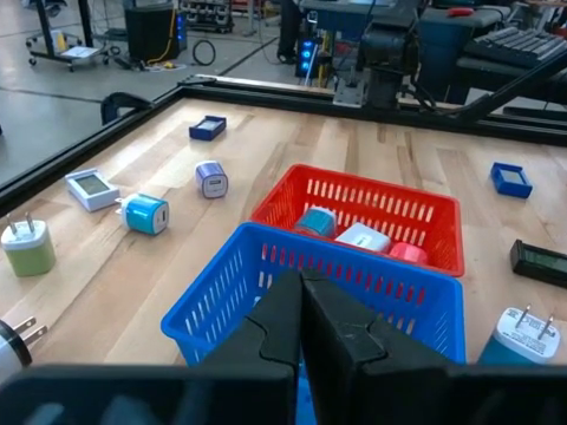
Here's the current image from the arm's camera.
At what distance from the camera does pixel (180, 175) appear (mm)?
around 455 millimeters
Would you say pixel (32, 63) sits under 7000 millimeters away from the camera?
yes
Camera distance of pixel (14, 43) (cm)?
around 442.8 centimeters
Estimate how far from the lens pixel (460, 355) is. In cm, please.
around 20.0 centimeters
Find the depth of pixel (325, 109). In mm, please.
around 678 millimeters
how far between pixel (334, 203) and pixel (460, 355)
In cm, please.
around 19.4 centimeters
